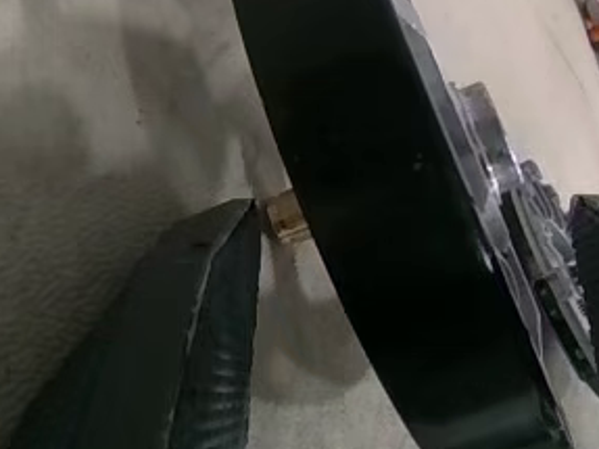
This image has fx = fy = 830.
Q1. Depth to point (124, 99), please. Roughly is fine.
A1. 4 in

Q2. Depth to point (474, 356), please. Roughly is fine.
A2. 4 in

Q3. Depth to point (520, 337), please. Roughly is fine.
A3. 3 in

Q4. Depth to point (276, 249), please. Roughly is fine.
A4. 5 in

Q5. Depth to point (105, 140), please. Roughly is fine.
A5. 4 in

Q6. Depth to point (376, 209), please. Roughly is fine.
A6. 4 in

